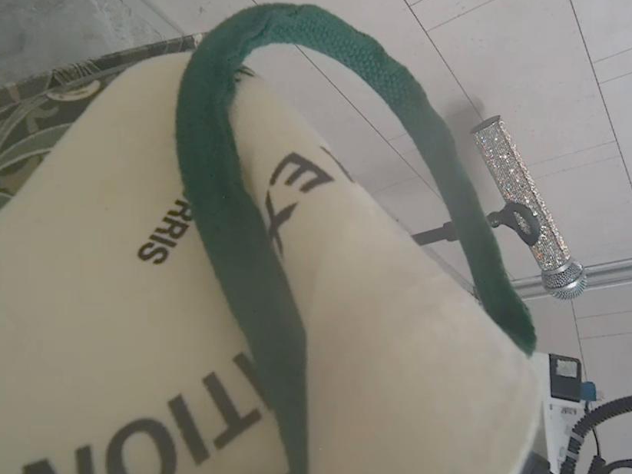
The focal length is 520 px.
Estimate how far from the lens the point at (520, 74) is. About 54.0 cm
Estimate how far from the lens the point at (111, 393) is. About 11.2 cm
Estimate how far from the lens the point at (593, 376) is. About 94.6 cm
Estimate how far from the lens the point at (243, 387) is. About 11.4 cm
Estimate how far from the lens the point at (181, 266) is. About 12.4 cm
